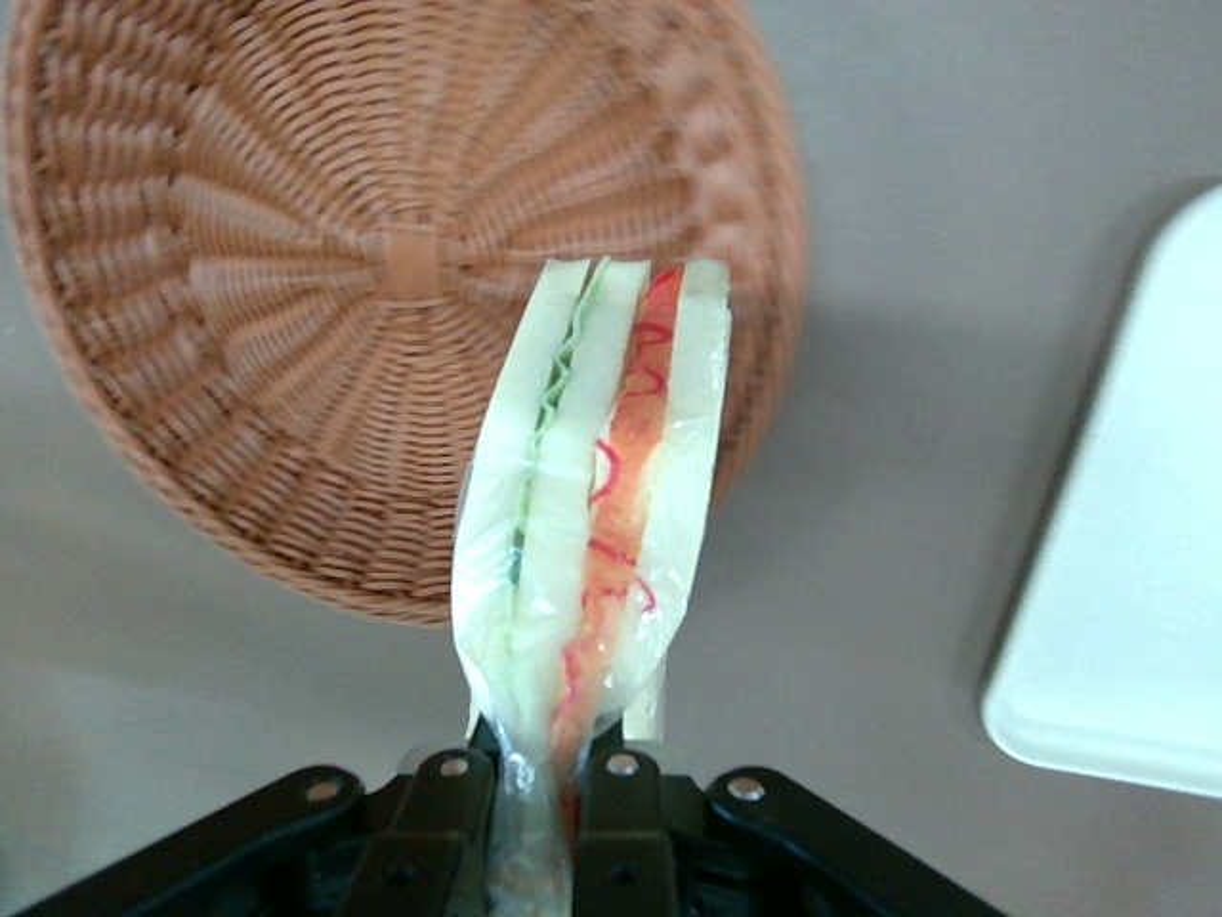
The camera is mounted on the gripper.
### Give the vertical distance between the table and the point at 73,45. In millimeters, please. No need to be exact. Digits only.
46

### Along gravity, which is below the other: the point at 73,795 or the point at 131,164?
point at 73,795

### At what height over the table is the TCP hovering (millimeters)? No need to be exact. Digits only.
181

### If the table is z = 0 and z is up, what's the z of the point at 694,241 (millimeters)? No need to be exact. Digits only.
17

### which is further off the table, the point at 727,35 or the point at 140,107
point at 727,35

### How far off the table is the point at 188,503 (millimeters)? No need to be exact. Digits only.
53

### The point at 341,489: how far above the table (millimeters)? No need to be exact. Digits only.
16

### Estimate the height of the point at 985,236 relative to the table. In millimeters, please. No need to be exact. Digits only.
0

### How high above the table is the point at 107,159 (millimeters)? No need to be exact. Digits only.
33

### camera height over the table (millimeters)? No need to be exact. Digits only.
310

